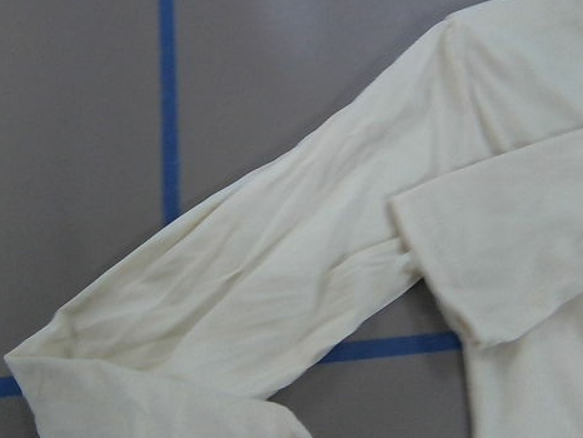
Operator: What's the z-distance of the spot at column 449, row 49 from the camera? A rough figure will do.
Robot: 39 cm
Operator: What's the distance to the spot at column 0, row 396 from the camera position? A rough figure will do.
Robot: 31 cm
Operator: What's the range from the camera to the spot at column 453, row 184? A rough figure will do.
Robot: 38 cm
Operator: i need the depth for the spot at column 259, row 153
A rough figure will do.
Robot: 37 cm
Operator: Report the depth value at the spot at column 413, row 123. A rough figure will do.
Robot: 40 cm
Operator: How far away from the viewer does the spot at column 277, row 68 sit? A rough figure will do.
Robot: 39 cm
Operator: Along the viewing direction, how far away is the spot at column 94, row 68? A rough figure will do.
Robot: 37 cm
